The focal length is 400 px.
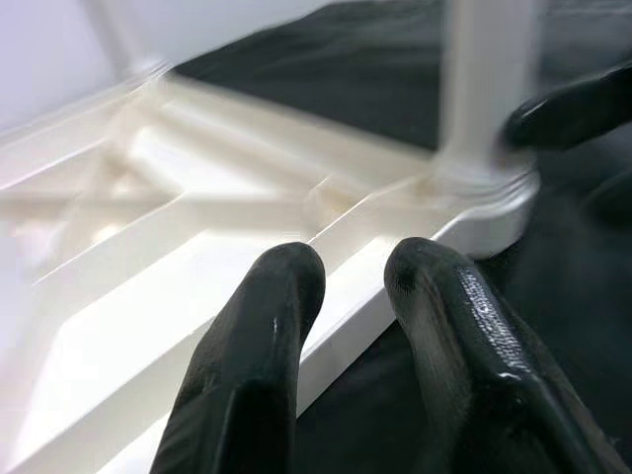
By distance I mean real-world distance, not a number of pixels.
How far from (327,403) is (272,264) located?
101 millimetres

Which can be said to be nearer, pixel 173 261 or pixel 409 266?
pixel 409 266

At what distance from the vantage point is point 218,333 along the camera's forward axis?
0.064 m

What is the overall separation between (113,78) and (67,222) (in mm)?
314

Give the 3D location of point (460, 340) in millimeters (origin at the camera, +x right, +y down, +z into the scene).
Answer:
(22, 17, 62)

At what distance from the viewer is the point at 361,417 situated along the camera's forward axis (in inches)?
6.00

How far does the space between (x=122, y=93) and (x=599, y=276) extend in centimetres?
49.9

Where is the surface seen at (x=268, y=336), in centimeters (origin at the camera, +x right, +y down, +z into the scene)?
(-0.8, 1.6, 6.2)

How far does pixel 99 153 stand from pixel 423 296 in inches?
16.23

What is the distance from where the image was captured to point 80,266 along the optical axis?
229 millimetres

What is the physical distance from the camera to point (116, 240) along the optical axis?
0.237 m

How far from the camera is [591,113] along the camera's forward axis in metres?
0.174

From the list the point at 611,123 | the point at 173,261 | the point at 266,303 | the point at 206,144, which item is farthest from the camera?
the point at 206,144

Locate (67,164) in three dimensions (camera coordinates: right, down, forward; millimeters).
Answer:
(-245, -67, 388)

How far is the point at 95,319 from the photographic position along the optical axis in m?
0.221

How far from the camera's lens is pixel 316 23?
764 millimetres

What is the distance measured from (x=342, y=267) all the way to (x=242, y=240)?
71mm

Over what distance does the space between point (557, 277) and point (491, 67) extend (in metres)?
0.103

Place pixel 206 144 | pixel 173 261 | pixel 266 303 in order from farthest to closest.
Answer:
1. pixel 206 144
2. pixel 173 261
3. pixel 266 303

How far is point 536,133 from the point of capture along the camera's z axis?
0.173 m

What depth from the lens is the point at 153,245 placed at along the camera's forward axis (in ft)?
0.813

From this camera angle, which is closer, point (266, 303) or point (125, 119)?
point (266, 303)

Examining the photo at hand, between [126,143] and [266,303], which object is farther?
[126,143]
